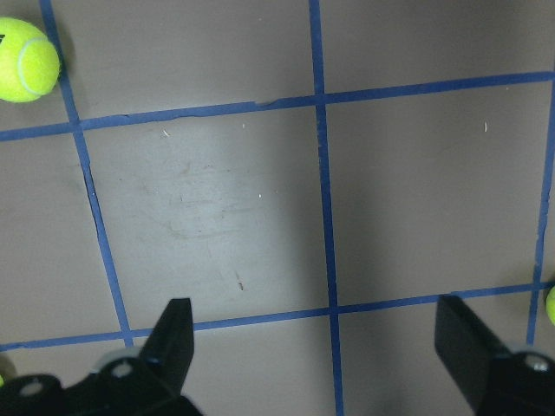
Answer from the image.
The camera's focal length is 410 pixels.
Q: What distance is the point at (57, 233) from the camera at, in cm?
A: 42.2 centimeters.
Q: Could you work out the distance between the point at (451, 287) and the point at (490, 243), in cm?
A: 6.6 centimeters.
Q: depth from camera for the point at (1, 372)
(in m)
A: 0.468 meters.
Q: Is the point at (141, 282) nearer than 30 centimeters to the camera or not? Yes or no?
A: No.
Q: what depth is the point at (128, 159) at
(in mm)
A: 404 millimeters.
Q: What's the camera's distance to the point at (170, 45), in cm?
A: 37.4 centimeters.
